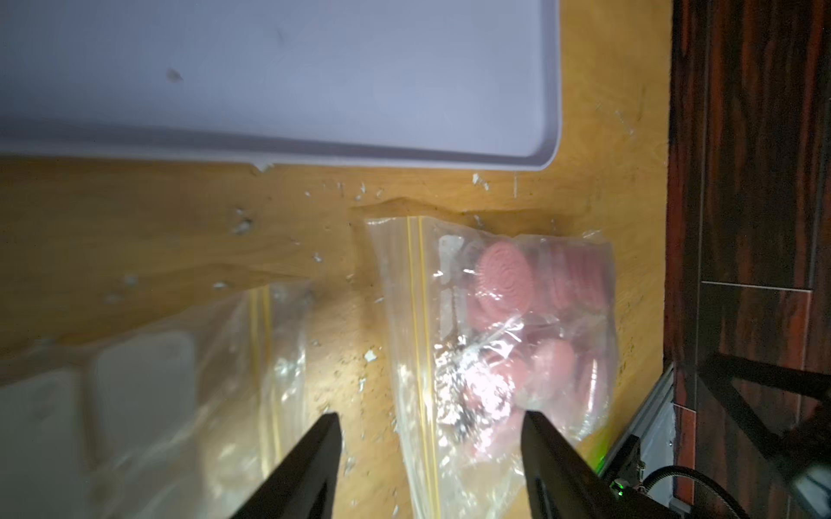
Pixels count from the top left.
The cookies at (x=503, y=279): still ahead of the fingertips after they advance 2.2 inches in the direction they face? yep
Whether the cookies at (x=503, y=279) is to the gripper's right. yep
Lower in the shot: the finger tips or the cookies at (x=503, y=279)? the finger tips
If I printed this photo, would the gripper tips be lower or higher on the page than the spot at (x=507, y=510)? higher
